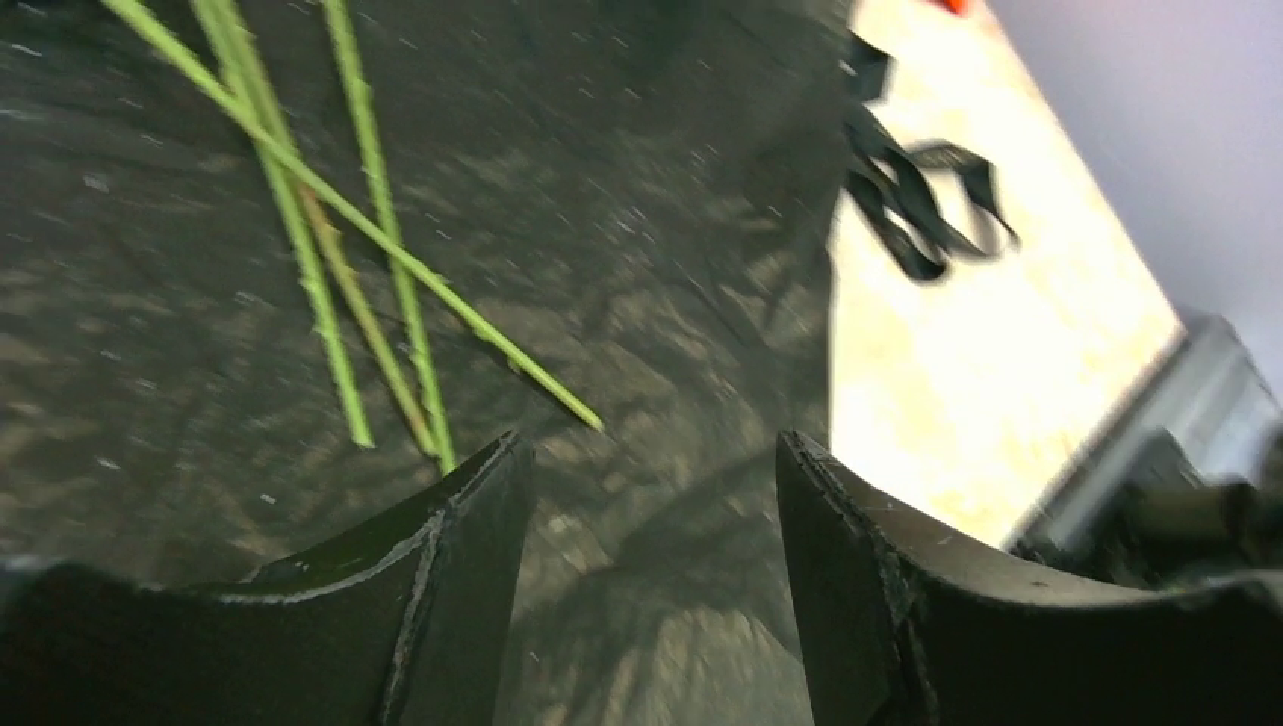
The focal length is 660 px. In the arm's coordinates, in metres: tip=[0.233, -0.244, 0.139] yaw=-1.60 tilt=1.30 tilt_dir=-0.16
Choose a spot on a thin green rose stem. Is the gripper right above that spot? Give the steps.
Thin green rose stem: at (572, 401)
Going straight down, the gripper lands at: (514, 526)
Offset right in the image ≈ 0.019 m
Offset up in the image ≈ 0.054 m
Image right, in the arm's axes = (cos(yaw), sin(yaw)) = (cos(-1.60), sin(-1.60)) = (-0.029, -1.000)
Image up, in the arm's axes = (-sin(yaw), cos(yaw)) = (1.000, -0.029)
Move = offset right * image right + offset up * image up = 0.019 * (-0.029, -1.000) + 0.054 * (1.000, -0.029) = (0.053, -0.021) m
Goal = tip + move = (0.233, -0.244) + (0.053, -0.021) = (0.286, -0.265) m
Distance to move = sqrt(0.053^2 + (-0.021)^2) = 0.057 m
Lined up (within 0.02 m)? 0.057 >= 0.02, so no
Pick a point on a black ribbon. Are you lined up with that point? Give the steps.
Black ribbon: at (888, 188)
Going straight down, the gripper lands at: (514, 526)
Offset right in the image ≈ 0.222 m
Offset up in the image ≈ 0.229 m
Image right, in the arm's axes = (cos(yaw), sin(yaw)) = (cos(-1.60), sin(-1.60)) = (-0.029, -1.000)
Image up, in the arm's axes = (-sin(yaw), cos(yaw)) = (1.000, -0.029)
Move = offset right * image right + offset up * image up = 0.222 * (-0.029, -1.000) + 0.229 * (1.000, -0.029) = (0.223, -0.229) m
Goal = tip + move = (0.233, -0.244) + (0.223, -0.229) = (0.456, -0.473) m
Distance to move = sqrt(0.223^2 + (-0.229)^2) = 0.320 m
Lined up (within 0.02 m)? 0.320 >= 0.02, so no
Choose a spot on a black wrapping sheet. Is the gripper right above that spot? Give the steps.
Black wrapping sheet: at (611, 129)
Going straight down, the gripper lands at: (514, 526)
Offset right in the image ≈ 0.028 m
Offset up in the image ≈ 0.197 m
Image right, in the arm's axes = (cos(yaw), sin(yaw)) = (cos(-1.60), sin(-1.60)) = (-0.029, -1.000)
Image up, in the arm's axes = (-sin(yaw), cos(yaw)) = (1.000, -0.029)
Move = offset right * image right + offset up * image up = 0.028 * (-0.029, -1.000) + 0.197 * (1.000, -0.029) = (0.196, -0.034) m
Goal = tip + move = (0.233, -0.244) + (0.196, -0.034) = (0.429, -0.278) m
Distance to move = sqrt(0.196^2 + (-0.034)^2) = 0.199 m
Lined up (within 0.02 m)? 0.199 >= 0.02, so no
